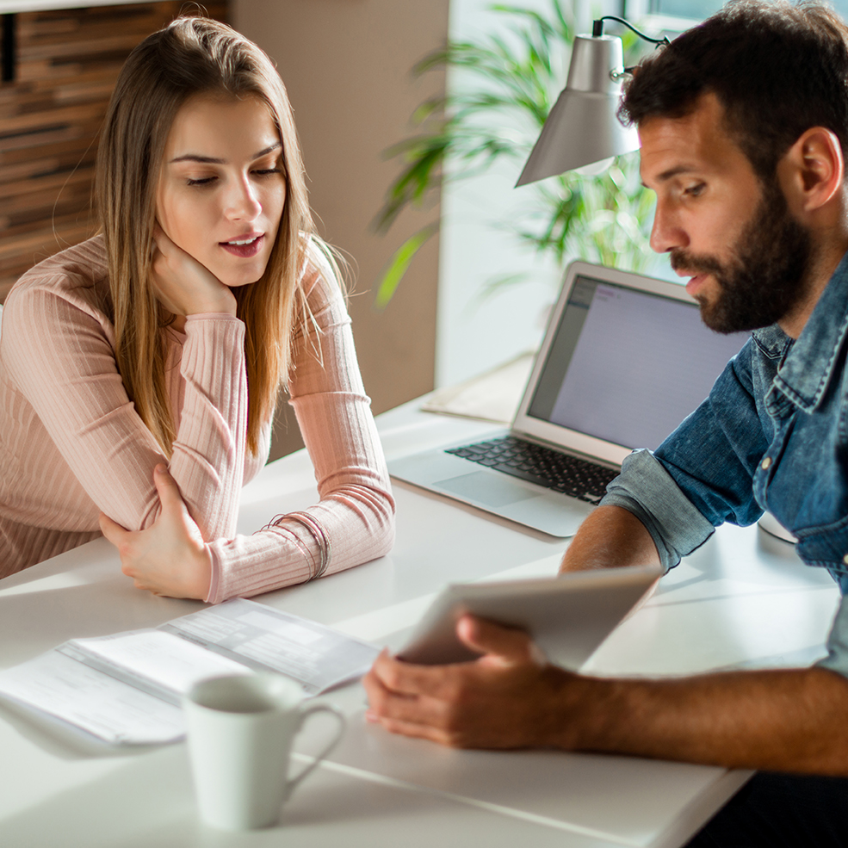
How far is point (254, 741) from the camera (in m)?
1.04
